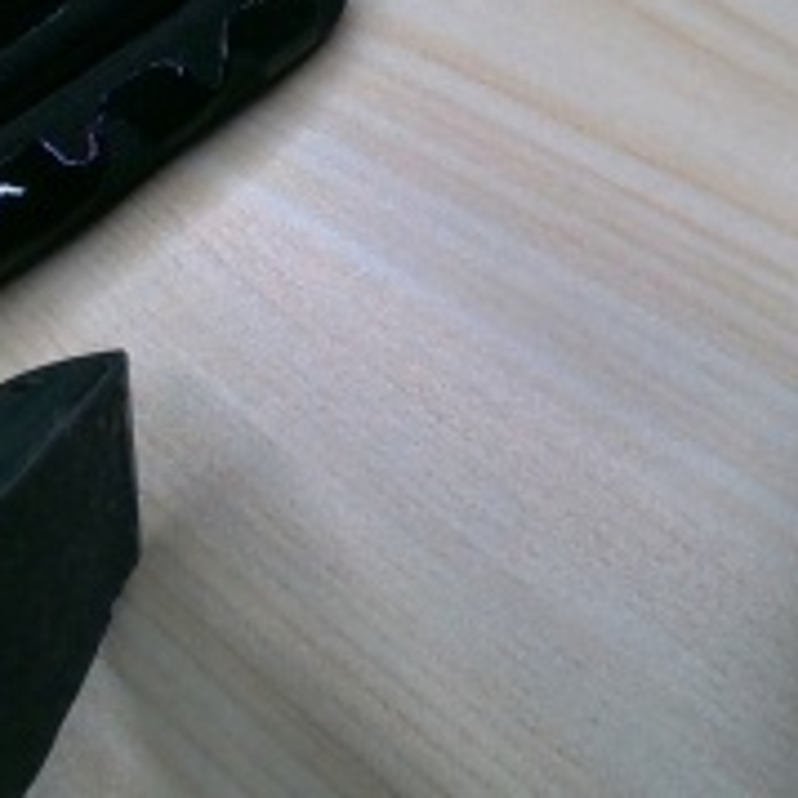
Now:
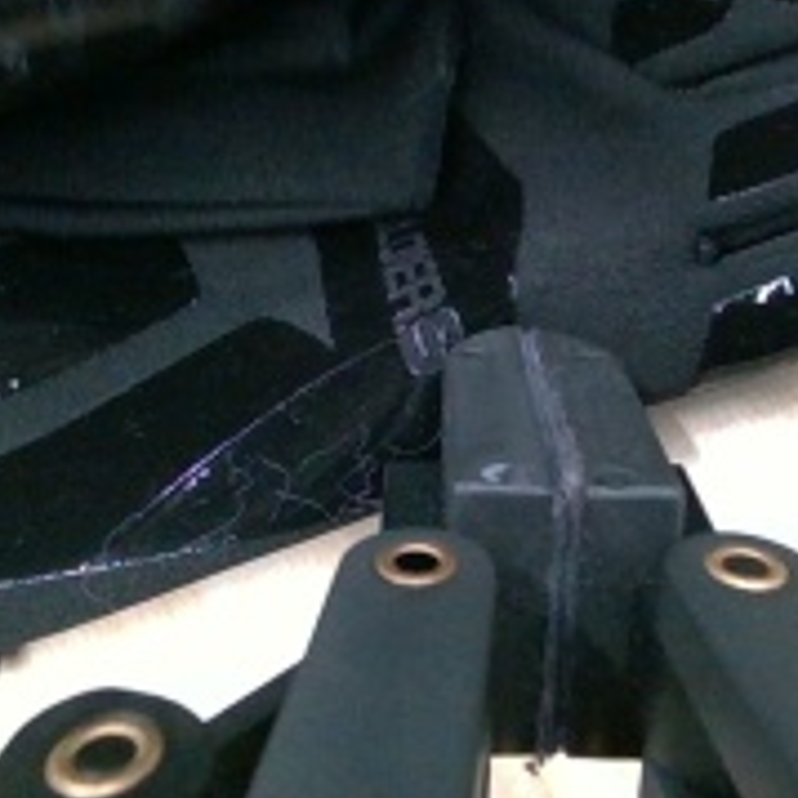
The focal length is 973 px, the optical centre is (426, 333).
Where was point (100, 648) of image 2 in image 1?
out of view
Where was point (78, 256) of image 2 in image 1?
out of view
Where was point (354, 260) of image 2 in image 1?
moved
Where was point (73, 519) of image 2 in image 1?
out of view
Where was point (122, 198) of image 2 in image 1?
out of view
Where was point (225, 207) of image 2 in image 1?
out of view
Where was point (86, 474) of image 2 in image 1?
out of view
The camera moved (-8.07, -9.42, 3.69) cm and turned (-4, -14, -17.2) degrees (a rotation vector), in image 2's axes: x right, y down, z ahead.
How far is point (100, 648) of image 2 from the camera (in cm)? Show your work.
Match in image 1: out of view, so can't triangulate
Estimated depth ≈ 10.4 cm
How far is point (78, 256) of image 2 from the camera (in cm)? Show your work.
Match in image 1: out of view, so can't triangulate
Estimated depth ≈ 12.7 cm
